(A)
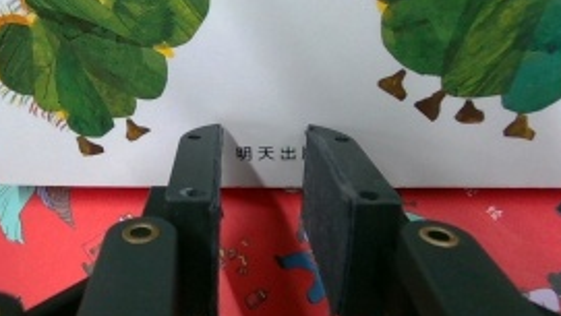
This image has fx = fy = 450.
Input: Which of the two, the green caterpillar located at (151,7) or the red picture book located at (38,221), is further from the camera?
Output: The red picture book.
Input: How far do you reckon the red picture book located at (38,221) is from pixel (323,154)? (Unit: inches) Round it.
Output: Around 3 in.
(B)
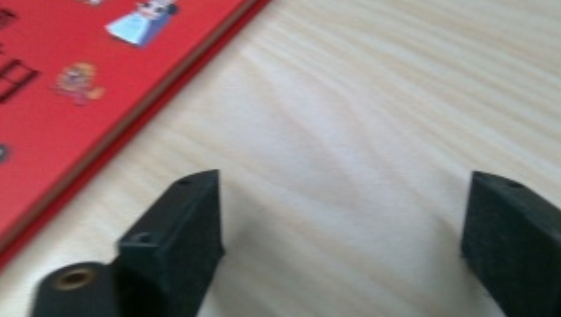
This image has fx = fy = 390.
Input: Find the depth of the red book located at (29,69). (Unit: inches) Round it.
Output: Around 5 in.
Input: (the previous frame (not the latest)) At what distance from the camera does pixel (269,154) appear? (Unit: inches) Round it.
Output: Around 4 in.
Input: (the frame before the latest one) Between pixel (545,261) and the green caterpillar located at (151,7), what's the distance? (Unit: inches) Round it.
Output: Around 4 in.
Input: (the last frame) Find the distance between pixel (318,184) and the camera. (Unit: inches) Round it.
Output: Around 4 in.
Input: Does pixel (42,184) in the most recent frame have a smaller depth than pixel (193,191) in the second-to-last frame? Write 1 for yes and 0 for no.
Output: 0
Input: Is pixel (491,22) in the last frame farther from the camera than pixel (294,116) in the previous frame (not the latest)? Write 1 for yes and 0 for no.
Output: 1
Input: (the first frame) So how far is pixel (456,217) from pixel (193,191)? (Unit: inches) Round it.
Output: Around 2 in.
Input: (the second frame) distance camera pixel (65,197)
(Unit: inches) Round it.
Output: Around 4 in.
